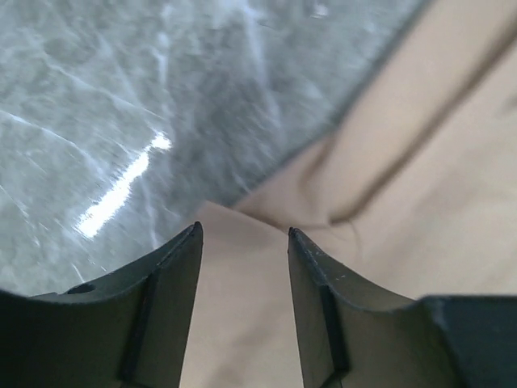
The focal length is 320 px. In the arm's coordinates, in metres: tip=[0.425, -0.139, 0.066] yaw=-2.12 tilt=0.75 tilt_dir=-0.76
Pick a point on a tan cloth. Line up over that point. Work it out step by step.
Tan cloth: pixel (406, 194)
Where the gripper would land: (233, 213)
Offset right in the picture ~ 0.118 m
Offset up in the picture ~ 0.010 m
Picture right, in the arm's axes = (cos(yaw), sin(yaw)) = (cos(-2.12), sin(-2.12)) = (-0.522, -0.853)
Picture up, in the arm's axes = (-sin(yaw), cos(yaw)) = (0.853, -0.522)
Move = offset right * picture right + offset up * picture up = 0.118 * (-0.522, -0.853) + 0.010 * (0.853, -0.522) = (-0.053, -0.106) m
New position = tip + move = (0.425, -0.139) + (-0.053, -0.106) = (0.372, -0.245) m
Distance to move = sqrt((-0.053)**2 + (-0.106)**2) = 0.119 m
Lined up to begin with (within 0.02 m)? 0.119 >= 0.02, so no
